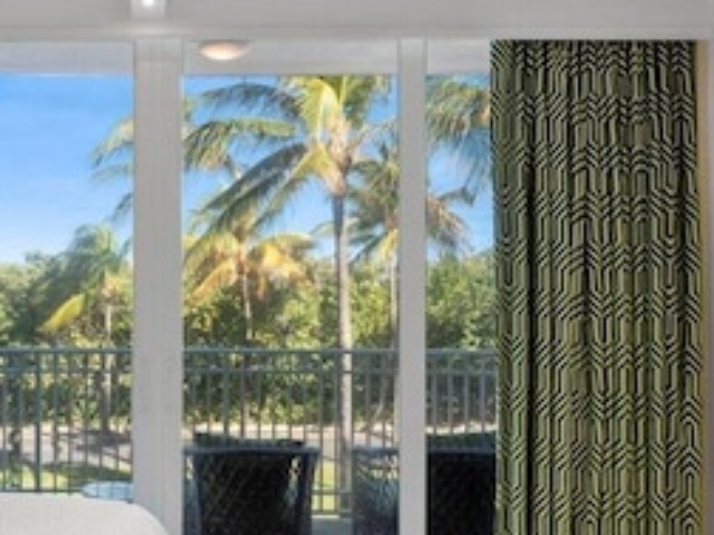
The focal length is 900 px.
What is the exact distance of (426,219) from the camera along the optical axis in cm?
396

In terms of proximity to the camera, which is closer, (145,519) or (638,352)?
(145,519)

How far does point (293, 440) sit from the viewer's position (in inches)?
155

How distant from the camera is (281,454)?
12.5 feet

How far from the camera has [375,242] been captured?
3.93 meters

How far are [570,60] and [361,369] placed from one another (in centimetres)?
149

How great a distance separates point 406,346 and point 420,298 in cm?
21

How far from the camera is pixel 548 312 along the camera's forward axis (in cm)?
387

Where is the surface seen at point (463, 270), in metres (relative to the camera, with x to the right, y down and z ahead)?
(0.42, 0.02, 4.01)

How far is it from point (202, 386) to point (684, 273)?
196 centimetres

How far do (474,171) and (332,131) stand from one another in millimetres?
615

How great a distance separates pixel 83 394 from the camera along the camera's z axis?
3888 millimetres

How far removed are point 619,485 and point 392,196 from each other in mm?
1455

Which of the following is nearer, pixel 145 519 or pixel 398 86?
pixel 145 519

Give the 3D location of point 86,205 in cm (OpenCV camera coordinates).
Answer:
(-116, -27, 373)

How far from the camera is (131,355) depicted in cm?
359

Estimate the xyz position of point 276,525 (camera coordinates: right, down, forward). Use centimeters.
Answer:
(-35, 109, 381)

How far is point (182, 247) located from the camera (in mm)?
3647

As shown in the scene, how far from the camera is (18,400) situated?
392cm

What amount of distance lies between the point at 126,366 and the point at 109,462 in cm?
46
